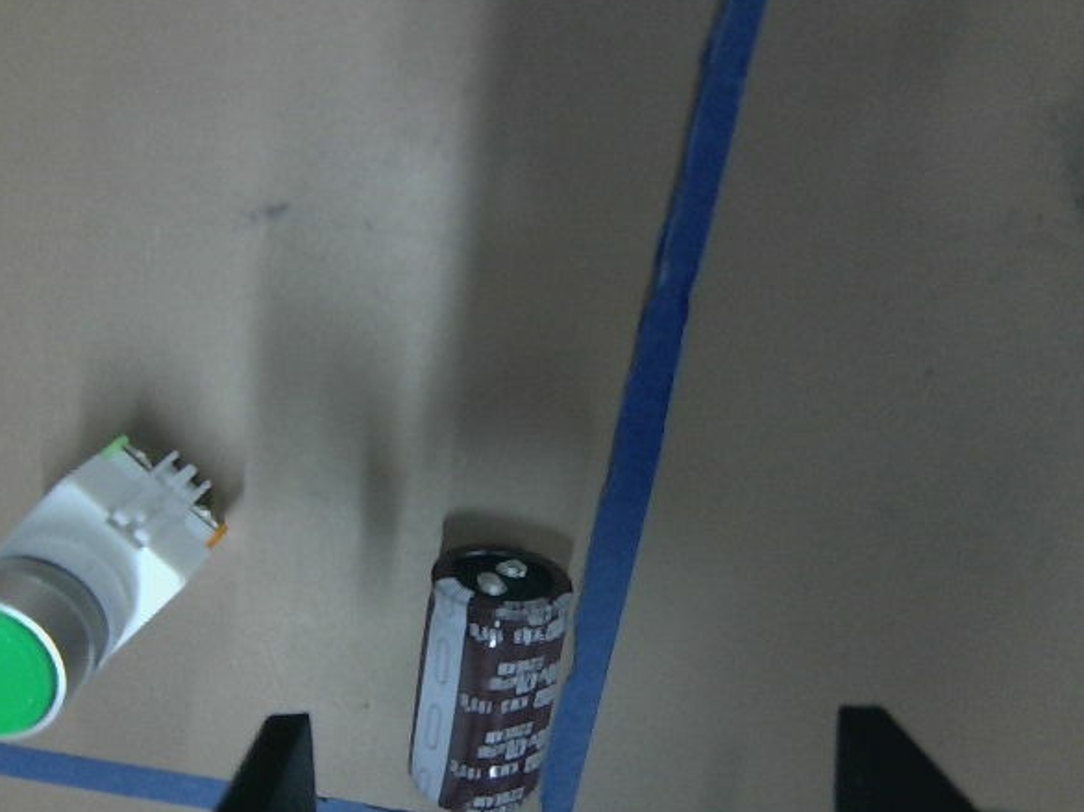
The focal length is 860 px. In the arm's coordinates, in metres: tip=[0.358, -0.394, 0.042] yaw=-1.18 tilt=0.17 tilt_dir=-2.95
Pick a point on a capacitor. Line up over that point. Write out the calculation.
Capacitor: pixel (498, 613)
Where the gripper would land: (563, 667)
Offset right in the picture ≈ -0.013 m
Offset up in the picture ≈ 0.016 m
Picture right, in the arm's axes = (cos(yaw), sin(yaw)) = (cos(-1.18), sin(-1.18)) = (0.381, -0.925)
Picture up, in the arm's axes = (-sin(yaw), cos(yaw)) = (0.925, 0.381)
Move = offset right × picture right + offset up × picture up = -0.013 × (0.381, -0.925) + 0.016 × (0.925, 0.381) = (0.010, 0.018) m
Goal = tip + move = (0.358, -0.394) + (0.010, 0.018) = (0.368, -0.376) m
Length of the move = √(0.010² + 0.018²) = 0.021 m
Lined up before the move (within 0.02 m)? 0.021 ≥ 0.02, so no
